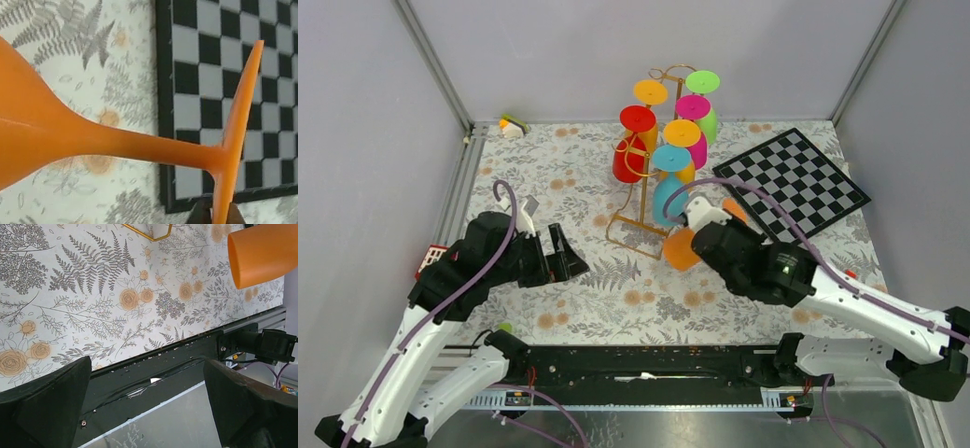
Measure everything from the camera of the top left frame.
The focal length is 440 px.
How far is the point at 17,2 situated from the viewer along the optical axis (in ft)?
1.266

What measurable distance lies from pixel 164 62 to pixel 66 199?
164mm

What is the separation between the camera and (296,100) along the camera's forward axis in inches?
23.01

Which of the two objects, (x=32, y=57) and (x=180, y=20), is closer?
(x=32, y=57)

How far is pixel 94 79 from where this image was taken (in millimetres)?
422

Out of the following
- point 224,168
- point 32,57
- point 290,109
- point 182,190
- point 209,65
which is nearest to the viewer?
point 224,168

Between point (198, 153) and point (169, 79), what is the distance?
1.062 feet

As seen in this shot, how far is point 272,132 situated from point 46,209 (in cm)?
30.2

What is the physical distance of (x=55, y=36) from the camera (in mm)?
403

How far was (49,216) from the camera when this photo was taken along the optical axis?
0.382 metres

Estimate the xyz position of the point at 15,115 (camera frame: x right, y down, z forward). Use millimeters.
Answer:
(-37, 2, 130)

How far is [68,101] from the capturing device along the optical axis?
15.89 inches

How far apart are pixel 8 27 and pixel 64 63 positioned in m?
0.053

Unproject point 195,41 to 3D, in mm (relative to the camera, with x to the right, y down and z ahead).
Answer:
(52, -75, 478)

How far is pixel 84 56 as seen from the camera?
41.8 centimetres

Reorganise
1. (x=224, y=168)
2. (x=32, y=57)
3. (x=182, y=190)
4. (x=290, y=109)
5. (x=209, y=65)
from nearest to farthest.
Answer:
(x=224, y=168)
(x=32, y=57)
(x=182, y=190)
(x=209, y=65)
(x=290, y=109)

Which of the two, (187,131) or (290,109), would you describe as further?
(290,109)

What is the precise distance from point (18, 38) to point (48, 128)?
0.879 feet

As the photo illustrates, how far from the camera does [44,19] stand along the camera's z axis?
1.308ft

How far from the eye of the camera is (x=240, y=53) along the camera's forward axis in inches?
20.44

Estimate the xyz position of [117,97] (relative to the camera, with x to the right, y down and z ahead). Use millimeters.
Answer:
(-28, -13, 435)

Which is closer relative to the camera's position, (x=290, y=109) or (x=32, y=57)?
(x=32, y=57)
